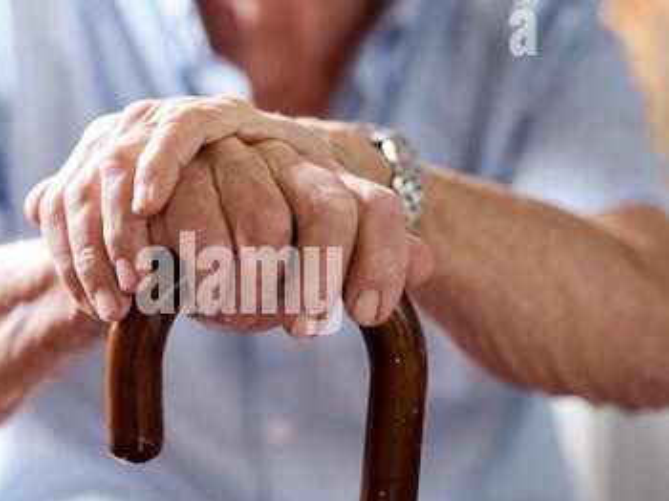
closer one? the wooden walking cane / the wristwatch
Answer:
the wooden walking cane
